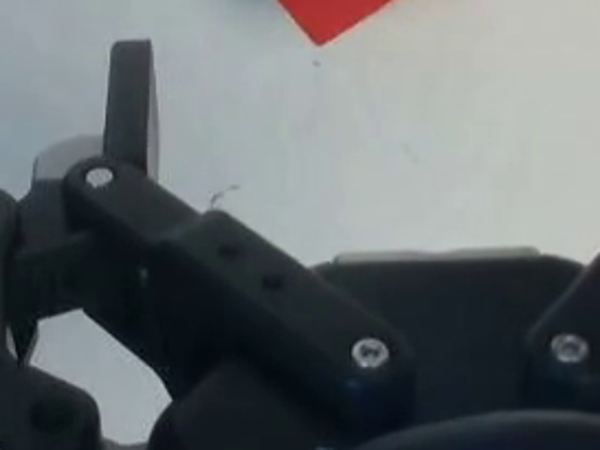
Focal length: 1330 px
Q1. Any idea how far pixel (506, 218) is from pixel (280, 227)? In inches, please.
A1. 3.7 inches.

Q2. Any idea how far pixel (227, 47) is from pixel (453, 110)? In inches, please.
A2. 3.6 inches.

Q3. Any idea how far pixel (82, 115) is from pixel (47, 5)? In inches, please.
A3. 2.0 inches.

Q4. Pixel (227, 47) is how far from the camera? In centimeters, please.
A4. 50.8 centimeters.

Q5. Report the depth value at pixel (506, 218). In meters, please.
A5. 0.555 meters.

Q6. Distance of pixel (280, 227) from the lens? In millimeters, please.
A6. 560 millimeters.

